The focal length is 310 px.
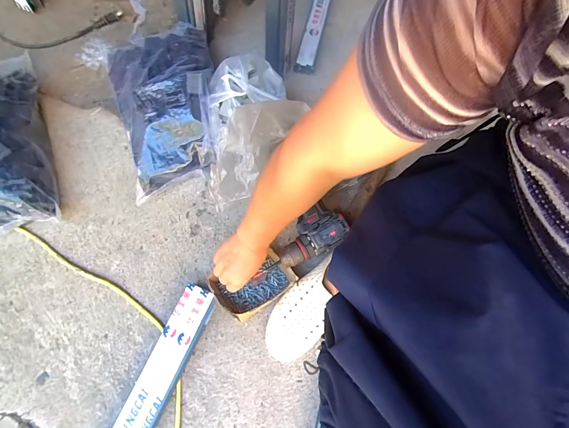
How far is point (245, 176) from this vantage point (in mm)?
555

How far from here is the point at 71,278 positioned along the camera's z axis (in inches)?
24.19

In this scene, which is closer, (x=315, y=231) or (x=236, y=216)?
(x=315, y=231)

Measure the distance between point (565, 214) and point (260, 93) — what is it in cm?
54.4

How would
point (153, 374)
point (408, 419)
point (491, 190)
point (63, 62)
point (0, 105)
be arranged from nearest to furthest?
point (408, 419)
point (491, 190)
point (153, 374)
point (0, 105)
point (63, 62)

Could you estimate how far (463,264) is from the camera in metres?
0.23

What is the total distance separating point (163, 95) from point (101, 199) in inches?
10.46

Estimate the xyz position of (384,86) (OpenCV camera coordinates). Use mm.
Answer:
(68, -86, 208)

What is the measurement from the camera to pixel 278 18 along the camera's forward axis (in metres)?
0.62

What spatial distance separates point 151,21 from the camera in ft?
2.68

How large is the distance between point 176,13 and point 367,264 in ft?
2.89

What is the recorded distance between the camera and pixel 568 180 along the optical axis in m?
0.16

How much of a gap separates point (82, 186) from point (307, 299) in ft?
1.81

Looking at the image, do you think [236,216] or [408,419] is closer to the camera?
[408,419]

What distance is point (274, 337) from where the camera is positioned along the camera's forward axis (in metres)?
0.55

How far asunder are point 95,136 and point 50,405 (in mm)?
552

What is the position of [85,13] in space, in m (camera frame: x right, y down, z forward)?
(-0.541, -0.543, 0.834)

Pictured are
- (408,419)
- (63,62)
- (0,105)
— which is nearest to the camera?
(408,419)

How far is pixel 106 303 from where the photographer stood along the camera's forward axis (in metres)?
0.60

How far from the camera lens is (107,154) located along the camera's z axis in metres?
0.70

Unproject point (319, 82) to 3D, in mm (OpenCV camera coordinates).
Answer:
(84, -315, 737)

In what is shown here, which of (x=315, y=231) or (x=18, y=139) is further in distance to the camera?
(x=18, y=139)

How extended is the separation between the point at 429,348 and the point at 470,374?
0.89 inches
